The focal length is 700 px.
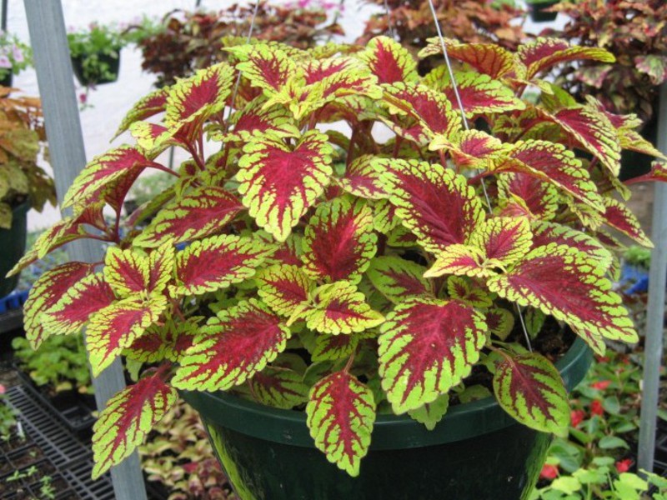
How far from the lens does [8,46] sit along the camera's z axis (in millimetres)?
2744

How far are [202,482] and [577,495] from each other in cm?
90

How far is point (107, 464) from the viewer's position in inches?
25.1

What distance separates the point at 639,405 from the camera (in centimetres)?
192

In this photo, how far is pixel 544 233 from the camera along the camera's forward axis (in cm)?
74

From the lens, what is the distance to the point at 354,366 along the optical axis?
0.74 meters

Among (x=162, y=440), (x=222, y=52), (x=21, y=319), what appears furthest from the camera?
(x=222, y=52)

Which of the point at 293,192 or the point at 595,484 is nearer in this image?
the point at 293,192

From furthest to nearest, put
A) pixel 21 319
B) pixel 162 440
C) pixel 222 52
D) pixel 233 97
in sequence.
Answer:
pixel 222 52, pixel 21 319, pixel 162 440, pixel 233 97

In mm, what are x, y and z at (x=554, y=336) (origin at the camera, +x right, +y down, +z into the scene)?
(264, 103, 833)

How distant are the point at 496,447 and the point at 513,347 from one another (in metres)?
0.12

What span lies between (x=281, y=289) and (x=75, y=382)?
5.85 feet

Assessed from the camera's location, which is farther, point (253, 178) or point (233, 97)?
point (233, 97)

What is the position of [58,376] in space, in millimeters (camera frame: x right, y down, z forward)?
(-892, 410, 2266)

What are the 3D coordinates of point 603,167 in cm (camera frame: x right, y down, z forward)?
(36, -11, 94)

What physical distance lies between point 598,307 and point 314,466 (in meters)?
0.30

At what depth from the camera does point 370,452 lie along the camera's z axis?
0.64m

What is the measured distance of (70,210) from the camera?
101cm

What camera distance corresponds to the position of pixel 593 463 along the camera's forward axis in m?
1.71

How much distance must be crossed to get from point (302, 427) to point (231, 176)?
0.36 meters

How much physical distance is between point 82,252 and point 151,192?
265 centimetres

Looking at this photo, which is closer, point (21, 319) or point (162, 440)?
point (162, 440)

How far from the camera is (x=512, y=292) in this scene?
597mm
